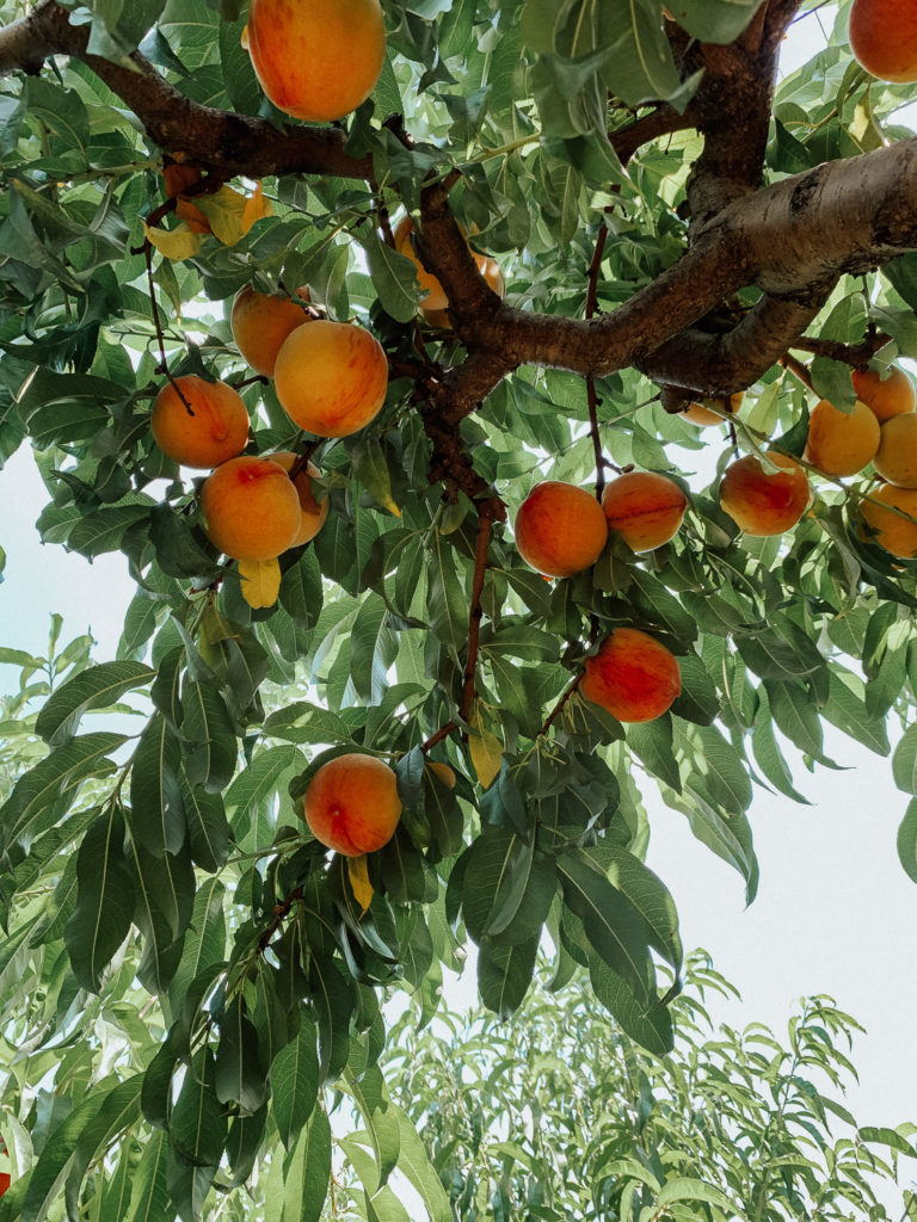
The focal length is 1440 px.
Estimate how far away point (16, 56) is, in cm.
83.0
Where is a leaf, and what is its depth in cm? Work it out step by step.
Pixel: (100, 899)
Opposite edges: (91, 991), (112, 803)
Size in pixels = √((112 − 91)² + (991 − 803)²) = 189 px
True size ≈ 12.7 cm
Depth = focal length × true size / size in pixels = 1440 × 12.7 / 189 = 96.8 cm
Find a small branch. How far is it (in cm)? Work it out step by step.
Pixel: (475, 592)
Opposite edges: (463, 718), (491, 497)
Size in pixels = √((491 − 463)² + (718 − 497)²) = 223 px
True size ≈ 15.4 cm
Depth = focal length × true size / size in pixels = 1440 × 15.4 / 223 = 99.4 cm
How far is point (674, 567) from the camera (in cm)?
104.6
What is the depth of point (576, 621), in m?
1.028
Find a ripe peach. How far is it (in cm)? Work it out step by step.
Pixel: (330, 377)
Opposite edges: (309, 322), (352, 431)
Size in pixels = √((352 − 309)² + (431 − 322)²) = 117 px
True size ≈ 7.2 cm
Depth = focal length × true size / size in pixels = 1440 × 7.2 / 117 = 88.6 cm
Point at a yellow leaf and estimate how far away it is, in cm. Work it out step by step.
Pixel: (485, 751)
Opposite edges: (475, 709), (491, 784)
Size in pixels = √((491 − 475)² + (784 − 709)²) = 77 px
True size ≈ 5.3 cm
Depth = focal length × true size / size in pixels = 1440 × 5.3 / 77 = 99.1 cm
